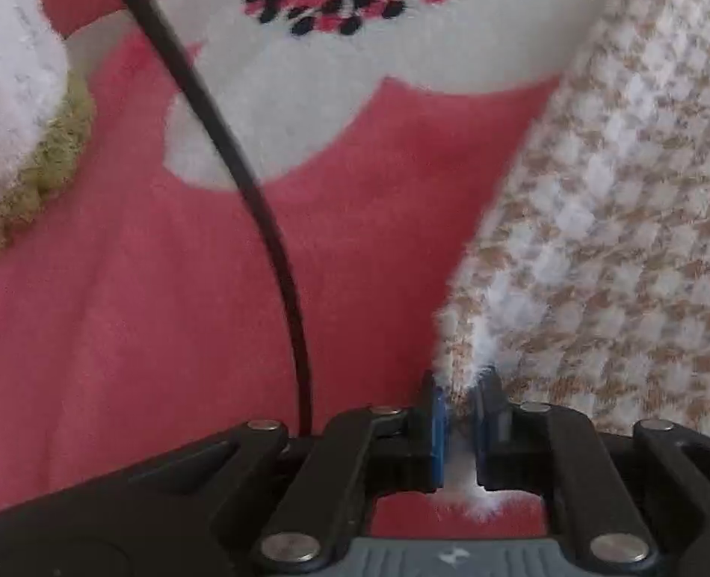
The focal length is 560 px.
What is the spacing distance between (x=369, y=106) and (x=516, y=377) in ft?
0.396

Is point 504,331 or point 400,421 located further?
point 504,331

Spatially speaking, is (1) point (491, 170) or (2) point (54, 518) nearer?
(2) point (54, 518)

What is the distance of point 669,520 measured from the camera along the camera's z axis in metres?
0.067

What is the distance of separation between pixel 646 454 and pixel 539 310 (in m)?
0.079

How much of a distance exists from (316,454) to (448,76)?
164 mm

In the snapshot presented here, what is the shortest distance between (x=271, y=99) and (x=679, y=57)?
165mm

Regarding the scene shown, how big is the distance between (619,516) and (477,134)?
0.514ft

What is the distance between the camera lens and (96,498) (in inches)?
2.79

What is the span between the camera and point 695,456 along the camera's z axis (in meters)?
0.076

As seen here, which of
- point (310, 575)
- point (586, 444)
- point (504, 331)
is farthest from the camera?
point (504, 331)

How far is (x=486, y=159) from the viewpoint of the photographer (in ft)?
0.617

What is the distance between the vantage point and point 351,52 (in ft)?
0.733

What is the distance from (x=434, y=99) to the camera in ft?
0.660

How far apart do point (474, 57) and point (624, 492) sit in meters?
0.180

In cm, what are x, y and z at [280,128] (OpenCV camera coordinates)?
(-3.2, -6.6, 22.3)

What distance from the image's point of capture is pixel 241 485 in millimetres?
78

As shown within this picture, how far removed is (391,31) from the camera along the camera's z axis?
0.220 m

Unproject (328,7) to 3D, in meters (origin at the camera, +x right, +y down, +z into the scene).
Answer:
(-0.017, -0.131, 0.239)

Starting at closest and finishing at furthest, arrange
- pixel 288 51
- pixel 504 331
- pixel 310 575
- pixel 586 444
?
pixel 310 575, pixel 586 444, pixel 504 331, pixel 288 51

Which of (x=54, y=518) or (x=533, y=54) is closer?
(x=54, y=518)

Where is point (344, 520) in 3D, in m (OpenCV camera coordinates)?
(-0.002, 0.030, 0.069)

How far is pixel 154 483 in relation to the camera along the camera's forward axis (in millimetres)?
80
